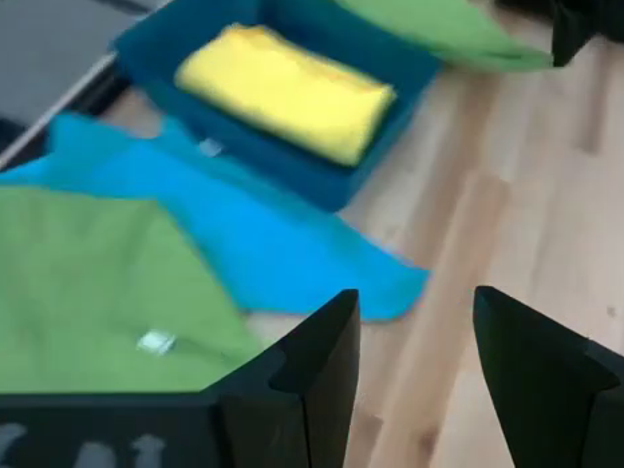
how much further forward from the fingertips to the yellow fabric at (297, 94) 356 millimetres
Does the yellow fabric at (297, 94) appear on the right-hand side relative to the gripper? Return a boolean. false
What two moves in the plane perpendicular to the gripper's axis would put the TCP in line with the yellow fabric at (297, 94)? 88 millimetres left, then 37 millimetres up
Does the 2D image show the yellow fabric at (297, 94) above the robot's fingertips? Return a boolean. true
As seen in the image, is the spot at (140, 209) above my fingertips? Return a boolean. true
